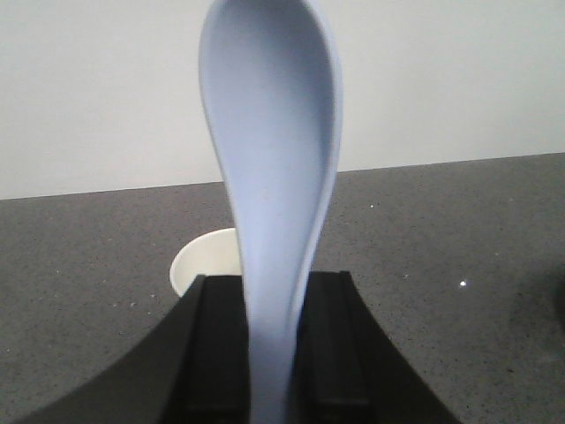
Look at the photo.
The straight-line distance between the surface at [338, 291] and the surface at [255, 340] is 0.9 inches.
The camera depth at the surface at [222, 191] is 26.8 inches.
The surface at [372, 75] appears at a camera distance of 26.0 inches.
The distance separating the surface at [356, 295] and the surface at [372, 75] is roughly 24.1 inches.
Taking depth into account, the surface at [488, 284] and the surface at [252, 14] are 18.4 inches apart.
